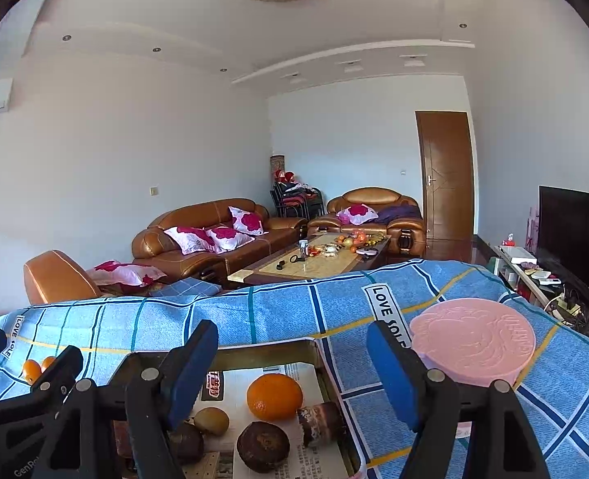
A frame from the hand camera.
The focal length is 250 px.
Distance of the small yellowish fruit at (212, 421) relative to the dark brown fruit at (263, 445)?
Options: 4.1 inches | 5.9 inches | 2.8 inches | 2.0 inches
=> 2.0 inches
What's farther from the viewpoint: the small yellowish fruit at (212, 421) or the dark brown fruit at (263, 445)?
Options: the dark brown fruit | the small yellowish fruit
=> the small yellowish fruit
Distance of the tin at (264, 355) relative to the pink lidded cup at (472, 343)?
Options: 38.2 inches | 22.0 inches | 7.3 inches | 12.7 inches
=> 7.3 inches
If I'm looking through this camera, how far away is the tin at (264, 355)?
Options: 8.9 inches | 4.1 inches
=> 8.9 inches
